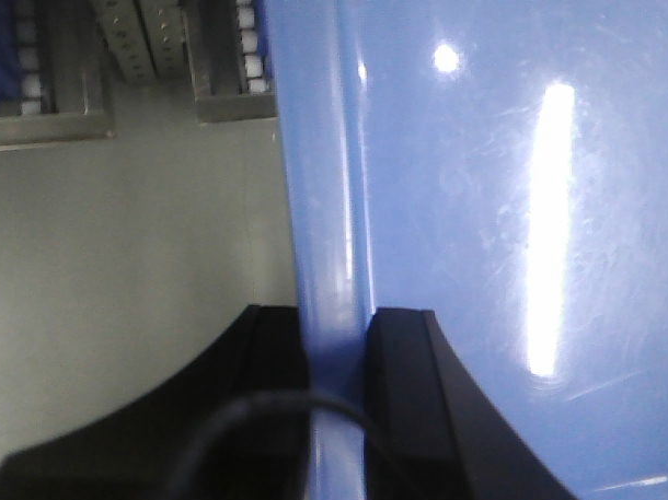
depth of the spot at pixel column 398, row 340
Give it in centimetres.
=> 10.1 cm
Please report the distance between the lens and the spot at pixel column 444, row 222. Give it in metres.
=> 0.169 m
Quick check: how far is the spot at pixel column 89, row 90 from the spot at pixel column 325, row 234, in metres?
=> 1.065 m
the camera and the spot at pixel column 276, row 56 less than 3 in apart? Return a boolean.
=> false
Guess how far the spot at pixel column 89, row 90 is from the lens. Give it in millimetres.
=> 1024 mm
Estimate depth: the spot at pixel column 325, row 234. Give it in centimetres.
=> 11.6 cm
